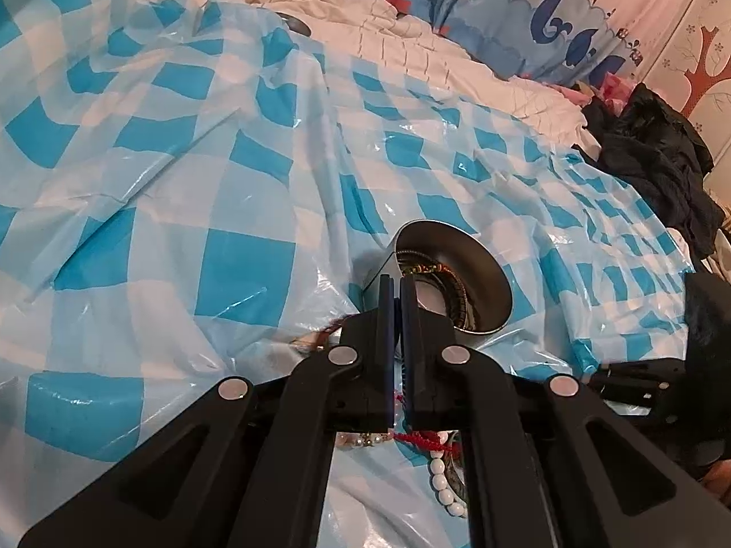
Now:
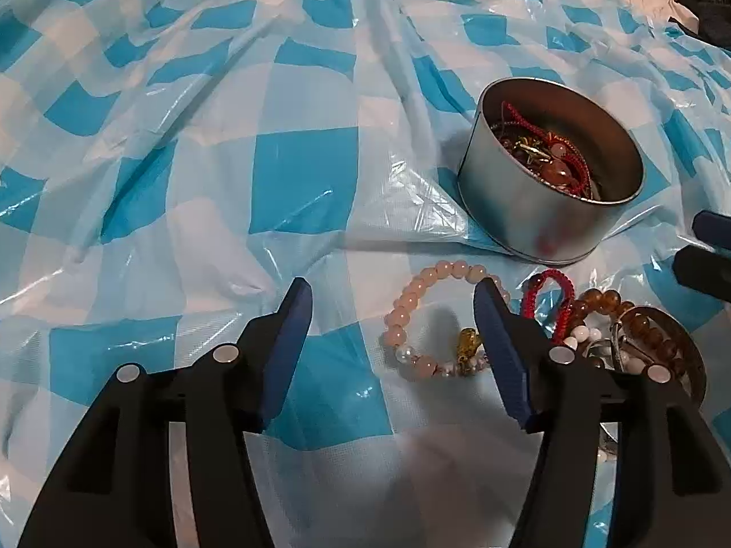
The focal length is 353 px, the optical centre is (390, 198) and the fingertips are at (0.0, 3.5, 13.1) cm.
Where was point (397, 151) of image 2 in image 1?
[321, 268]
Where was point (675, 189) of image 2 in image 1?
[540, 315]
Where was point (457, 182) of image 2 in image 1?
[362, 296]
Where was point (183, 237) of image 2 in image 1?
[146, 310]
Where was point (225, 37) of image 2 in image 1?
[186, 111]
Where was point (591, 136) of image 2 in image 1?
[473, 270]
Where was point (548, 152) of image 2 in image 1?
[436, 279]
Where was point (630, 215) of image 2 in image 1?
[496, 336]
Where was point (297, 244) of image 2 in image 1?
[234, 330]
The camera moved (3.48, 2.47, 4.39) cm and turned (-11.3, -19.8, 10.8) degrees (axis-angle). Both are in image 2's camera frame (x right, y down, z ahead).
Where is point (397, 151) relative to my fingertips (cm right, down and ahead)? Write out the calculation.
Match in image 1: (321, 268)
Lens distortion: small
Without the rotation = (321, 268) rotated by (11.3, 19.8, -10.8) degrees = (452, 197)
Shift in x = 452 − 397 = 55 px
Pixels from centre = 452 − 390 = 62 px
Depth = (focal length × move right − pixels from centre × move ahead) ÷ shift = (353 × 3.48 − 62 × 4.39) ÷ 55 = (1228.44 − 272.18) ÷ 55 = 956.26 ÷ 55 = 17.4 cm
Right of the camera = (x − centre x) × depth ÷ focal length = (397 − 390) × 17.4 ÷ 353 = 0.3 cm
Down from the camera = (y − centre y) × depth ÷ focal length = (151 − 198) × 17.4 ÷ 353 = -2.3 cm
From the fingertips = (right, down, depth) − fingertips = (0.3, -2.3, 17.4) − (0.0, 3.5, 13.1) = (0.3, -5.8, 4.3) cm
Would the fingertips close on that exact spot? no
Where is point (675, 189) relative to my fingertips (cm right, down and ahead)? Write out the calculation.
Match in image 1: (540, 315)
Lens distortion: too large to triangulate
Estimated depth ≈ 19.7 cm
Right of the camera ≈ 21.1 cm
Down from the camera ≈ -0.7 cm
From the fingertips = (right, down, depth) − fingertips = (21.1, -0.7, 19.7) − (0.0, 3.5, 13.1) = (21.1, -4.2, 6.6) cm
Would the fingertips close on that exact spot? no
